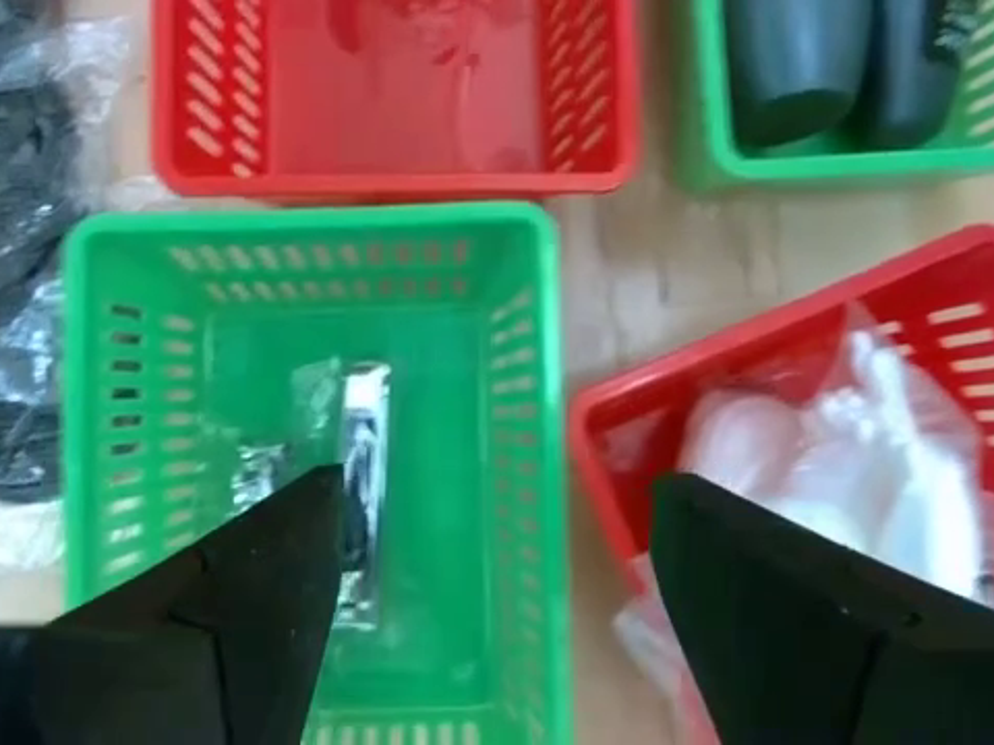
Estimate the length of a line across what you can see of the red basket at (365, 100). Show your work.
Actual size ≈ 11.2 cm
Edge pixels: (154, 99), (636, 99)
Size in pixels = 636 − 154 = 482 px
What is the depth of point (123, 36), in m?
0.215
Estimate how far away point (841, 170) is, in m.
0.154
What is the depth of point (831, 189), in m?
0.210
